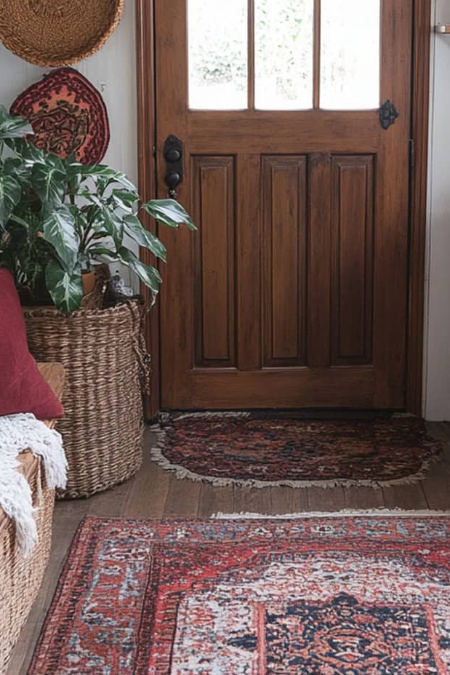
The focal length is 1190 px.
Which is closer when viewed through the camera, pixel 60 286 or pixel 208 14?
pixel 60 286

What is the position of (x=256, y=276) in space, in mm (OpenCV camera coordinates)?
(111, -214, 4140)

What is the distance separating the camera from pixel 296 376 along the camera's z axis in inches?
166

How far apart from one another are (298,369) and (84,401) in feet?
3.16

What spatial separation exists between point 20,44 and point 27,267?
83 centimetres

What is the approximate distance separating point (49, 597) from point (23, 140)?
4.48 ft

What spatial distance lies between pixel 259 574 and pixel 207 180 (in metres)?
1.50

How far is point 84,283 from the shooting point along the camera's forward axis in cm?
358

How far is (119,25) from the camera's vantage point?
3899 mm

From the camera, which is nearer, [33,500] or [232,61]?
[33,500]

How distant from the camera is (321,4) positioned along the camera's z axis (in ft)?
12.8

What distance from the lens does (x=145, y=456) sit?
3.92m

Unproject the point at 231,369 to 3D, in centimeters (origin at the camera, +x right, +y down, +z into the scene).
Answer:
(2, 11, 423)

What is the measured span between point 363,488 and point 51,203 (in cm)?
126

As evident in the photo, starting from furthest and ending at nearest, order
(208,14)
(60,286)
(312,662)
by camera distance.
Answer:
(208,14) > (60,286) > (312,662)

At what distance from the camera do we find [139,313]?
143 inches

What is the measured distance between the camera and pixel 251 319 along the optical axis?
4.18 meters

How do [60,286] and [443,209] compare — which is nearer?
[60,286]

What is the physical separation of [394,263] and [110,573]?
61.5 inches

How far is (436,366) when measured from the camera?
4.15m

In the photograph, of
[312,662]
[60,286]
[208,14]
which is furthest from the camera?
[208,14]

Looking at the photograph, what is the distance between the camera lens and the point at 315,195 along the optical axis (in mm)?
4053

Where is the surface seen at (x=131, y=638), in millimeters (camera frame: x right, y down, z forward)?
(-208, 681, 2814)
